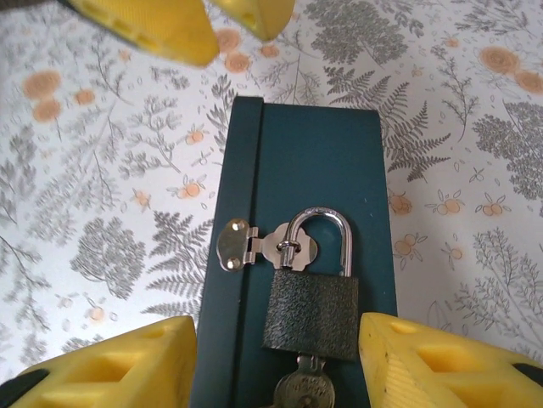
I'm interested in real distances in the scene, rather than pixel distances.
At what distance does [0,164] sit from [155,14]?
26.8 centimetres

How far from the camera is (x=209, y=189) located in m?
0.29

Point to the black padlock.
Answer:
[311,310]

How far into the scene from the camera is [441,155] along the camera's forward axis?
0.30 meters

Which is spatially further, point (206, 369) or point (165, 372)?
point (206, 369)

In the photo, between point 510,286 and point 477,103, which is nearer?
point 510,286

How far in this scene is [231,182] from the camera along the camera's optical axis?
0.15 m

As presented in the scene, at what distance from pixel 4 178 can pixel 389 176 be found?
35.1 cm

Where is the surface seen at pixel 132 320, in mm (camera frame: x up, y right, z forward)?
(-87, -105, 245)

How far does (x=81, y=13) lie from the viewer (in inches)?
5.52

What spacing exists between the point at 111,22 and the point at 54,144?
225mm

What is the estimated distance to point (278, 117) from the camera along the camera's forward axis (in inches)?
6.57

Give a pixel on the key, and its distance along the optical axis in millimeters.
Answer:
(306, 393), 106 millimeters

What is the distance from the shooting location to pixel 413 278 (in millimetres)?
255

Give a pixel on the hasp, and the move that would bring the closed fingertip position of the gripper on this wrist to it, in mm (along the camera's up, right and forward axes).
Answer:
[246, 243], offset (20, -12, 40)

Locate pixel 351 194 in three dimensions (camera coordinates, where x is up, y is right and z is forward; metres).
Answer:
(0.004, 0.035, 0.147)

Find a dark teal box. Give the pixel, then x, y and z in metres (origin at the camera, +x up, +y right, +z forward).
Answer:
(298, 161), at (0.019, 0.011, 0.155)

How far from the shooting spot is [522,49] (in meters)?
0.36

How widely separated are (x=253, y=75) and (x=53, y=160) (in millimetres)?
214

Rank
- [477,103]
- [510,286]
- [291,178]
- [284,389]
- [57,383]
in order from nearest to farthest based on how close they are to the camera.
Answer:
[57,383] → [284,389] → [291,178] → [510,286] → [477,103]

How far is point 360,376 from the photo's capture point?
0.382ft
